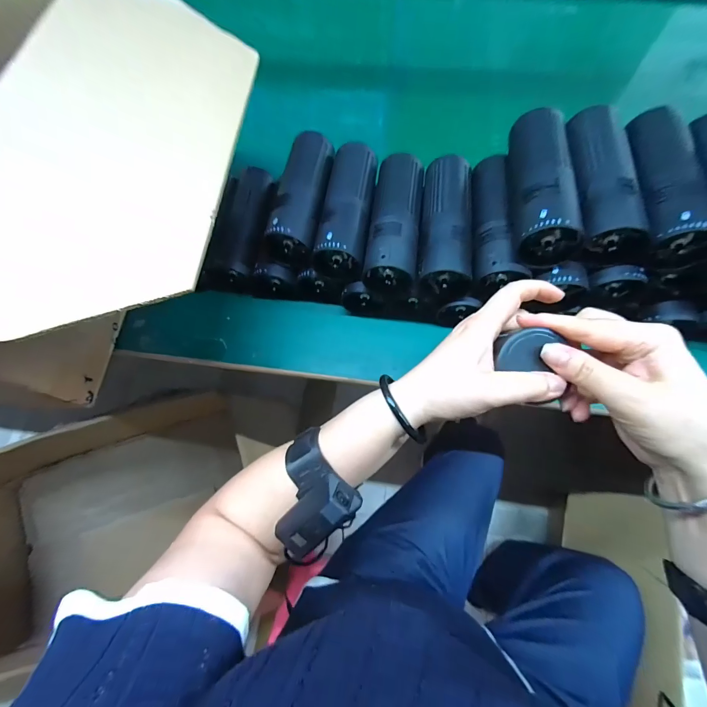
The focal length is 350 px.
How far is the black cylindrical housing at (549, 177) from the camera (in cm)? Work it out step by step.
Opposite edges: (528, 111), (554, 263)
True size ≈ 15.1 cm
Apparent size = √((554 − 528)² + (263 − 111)²) = 154 px
Depth = focal length × true size ÷ apparent size = 350 × 15.1 ÷ 154 = 34.3 cm
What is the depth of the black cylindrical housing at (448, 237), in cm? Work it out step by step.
Opposite edges: (445, 156), (445, 302)
True size ≈ 16.4 cm
Apparent size = 302 − 156 = 146 px
Depth = focal length × true size ÷ apparent size = 350 × 16.4 ÷ 146 = 39.3 cm
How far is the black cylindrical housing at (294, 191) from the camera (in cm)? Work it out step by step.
Opposite edges: (314, 131), (281, 261)
True size ≈ 16.1 cm
Apparent size = √((314 − 281)² + (261 − 131)²) = 134 px
Depth = focal length × true size ÷ apparent size = 350 × 16.1 ÷ 134 = 42.1 cm
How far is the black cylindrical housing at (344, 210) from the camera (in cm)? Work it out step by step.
Opposite edges: (357, 142), (333, 278)
True size ≈ 15.9 cm
Apparent size = √((357 − 333)² + (278 − 142)²) = 138 px
Depth = focal length × true size ÷ apparent size = 350 × 15.9 ÷ 138 = 40.3 cm
